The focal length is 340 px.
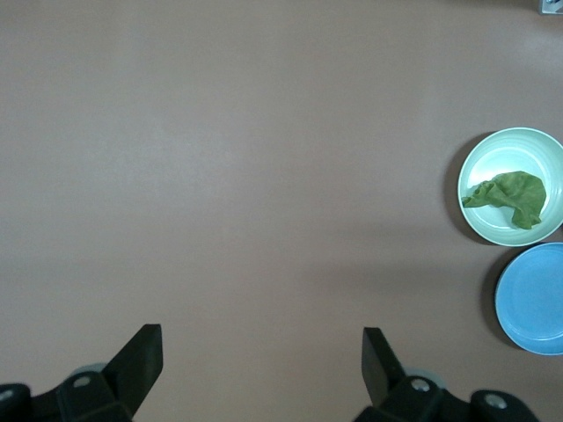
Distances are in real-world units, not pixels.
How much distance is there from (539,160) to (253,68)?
1.694ft

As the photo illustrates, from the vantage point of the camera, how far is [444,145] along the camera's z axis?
1.923ft

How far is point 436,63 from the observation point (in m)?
0.577

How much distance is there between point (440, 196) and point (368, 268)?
0.178 metres

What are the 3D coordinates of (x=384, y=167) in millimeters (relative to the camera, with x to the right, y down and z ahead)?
(173, -82, 587)

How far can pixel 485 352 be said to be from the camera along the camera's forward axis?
2.004ft

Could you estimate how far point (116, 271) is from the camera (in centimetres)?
59.0

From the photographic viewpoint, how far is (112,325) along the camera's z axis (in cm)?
59.6

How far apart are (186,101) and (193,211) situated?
0.611ft

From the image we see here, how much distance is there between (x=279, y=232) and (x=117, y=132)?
0.324 metres

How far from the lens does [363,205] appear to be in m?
0.590

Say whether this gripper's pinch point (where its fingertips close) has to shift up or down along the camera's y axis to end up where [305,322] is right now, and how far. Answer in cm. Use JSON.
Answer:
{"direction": "down", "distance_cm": 12.7}

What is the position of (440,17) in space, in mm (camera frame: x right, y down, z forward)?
(264, -335, 573)

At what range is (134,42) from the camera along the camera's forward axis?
1.860 ft

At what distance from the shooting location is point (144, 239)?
588 mm

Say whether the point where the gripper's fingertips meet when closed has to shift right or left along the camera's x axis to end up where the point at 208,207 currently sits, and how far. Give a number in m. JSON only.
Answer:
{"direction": "left", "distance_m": 0.121}

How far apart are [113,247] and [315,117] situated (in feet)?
1.355

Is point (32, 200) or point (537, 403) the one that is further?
point (537, 403)

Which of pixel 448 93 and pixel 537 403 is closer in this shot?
pixel 448 93

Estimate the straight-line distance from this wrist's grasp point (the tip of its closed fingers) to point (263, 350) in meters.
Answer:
0.474

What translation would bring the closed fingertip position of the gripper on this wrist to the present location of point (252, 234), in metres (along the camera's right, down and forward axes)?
(-0.045, -0.029, 0.426)

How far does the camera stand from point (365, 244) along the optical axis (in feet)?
1.950

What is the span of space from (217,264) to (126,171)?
22.2 cm

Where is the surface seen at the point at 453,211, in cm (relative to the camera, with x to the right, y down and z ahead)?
(29.6, -0.6, 59.4)
